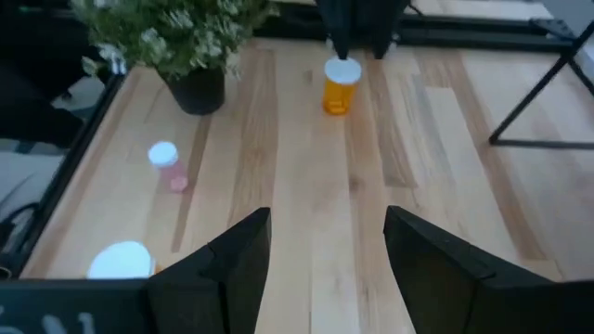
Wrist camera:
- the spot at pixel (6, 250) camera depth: 287 millimeters.
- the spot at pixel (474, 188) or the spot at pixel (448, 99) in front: The spot at pixel (474, 188).
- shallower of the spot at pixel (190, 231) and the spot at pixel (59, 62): The spot at pixel (190, 231).
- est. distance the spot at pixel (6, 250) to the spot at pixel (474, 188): 503 millimeters.
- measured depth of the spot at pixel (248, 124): 403 millimeters.
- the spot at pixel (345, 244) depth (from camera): 315 millimeters.
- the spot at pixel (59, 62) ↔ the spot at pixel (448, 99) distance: 628 millimeters.
